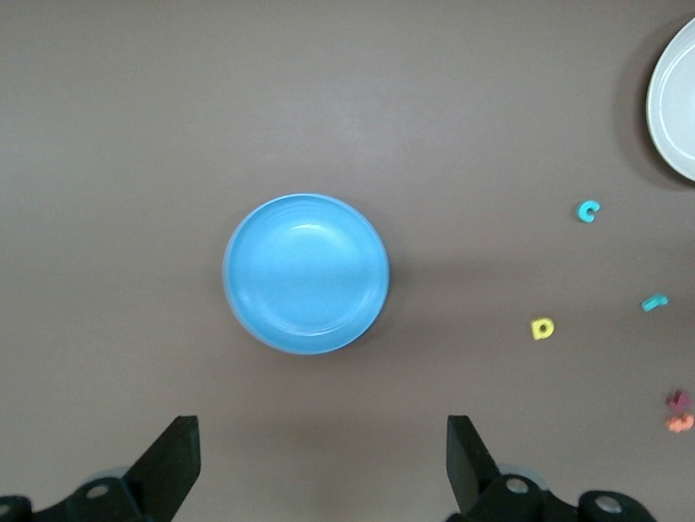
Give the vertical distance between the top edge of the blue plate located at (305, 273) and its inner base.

20 mm.

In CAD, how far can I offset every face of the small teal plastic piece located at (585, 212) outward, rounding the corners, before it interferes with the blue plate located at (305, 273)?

234 mm.

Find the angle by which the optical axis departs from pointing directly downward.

10 deg.

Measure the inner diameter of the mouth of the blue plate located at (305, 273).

187 mm.

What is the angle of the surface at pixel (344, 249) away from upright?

86 deg.

